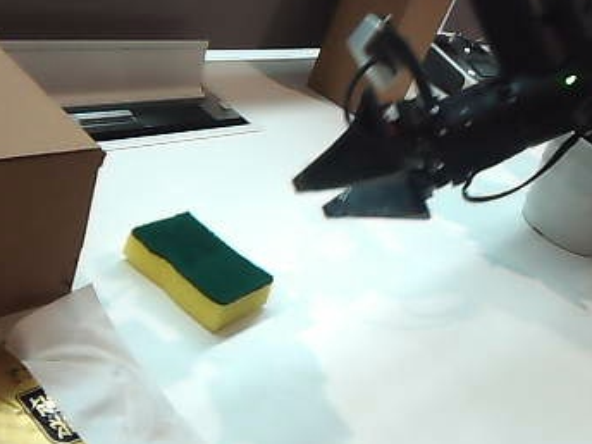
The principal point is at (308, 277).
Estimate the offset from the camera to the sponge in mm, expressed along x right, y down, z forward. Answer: -98, -15, 615
